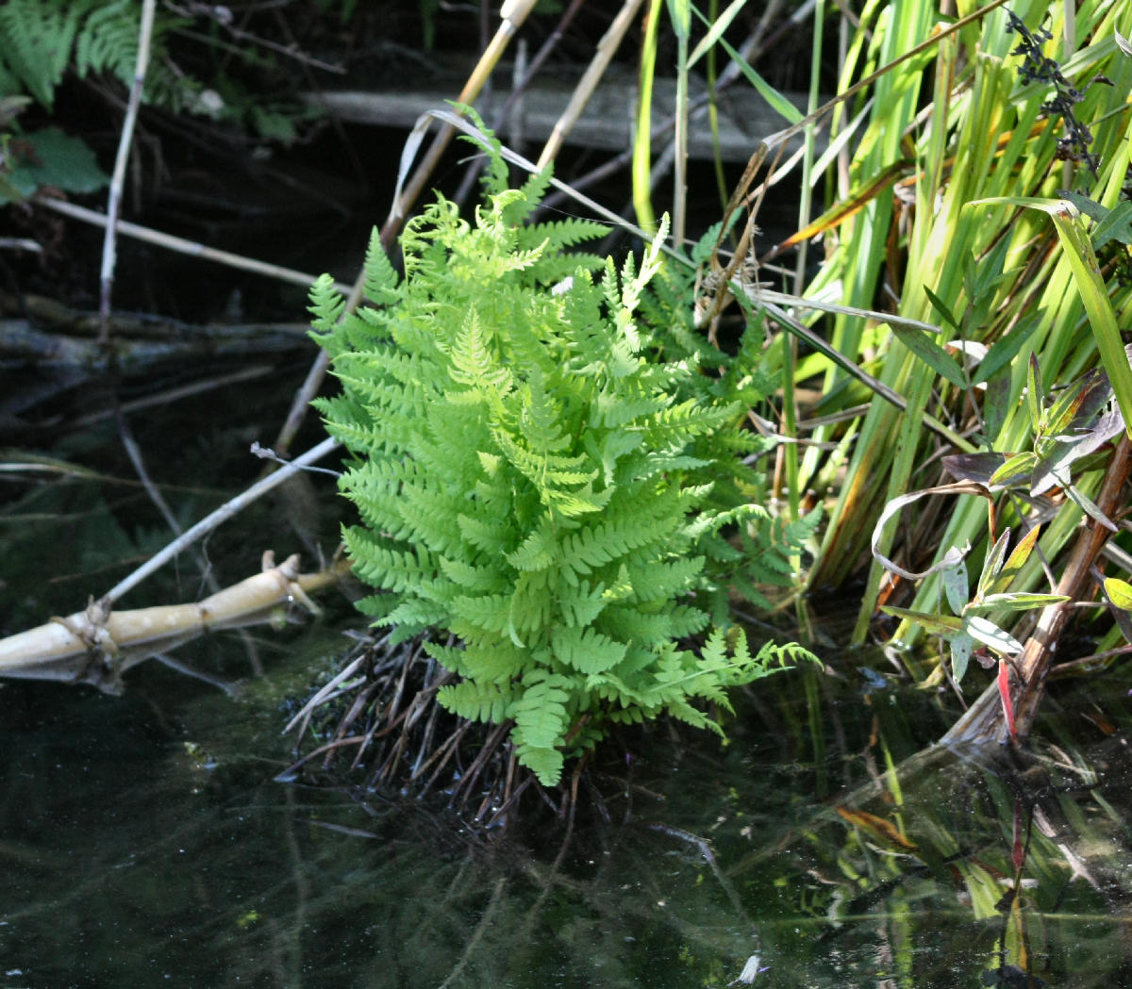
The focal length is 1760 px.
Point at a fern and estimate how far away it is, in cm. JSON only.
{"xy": [550, 474], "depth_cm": 148.0}
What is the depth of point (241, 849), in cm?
162.0
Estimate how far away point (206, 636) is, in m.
2.070
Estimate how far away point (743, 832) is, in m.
1.611
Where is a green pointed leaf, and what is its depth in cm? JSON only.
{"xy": [1017, 601], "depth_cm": 151.1}
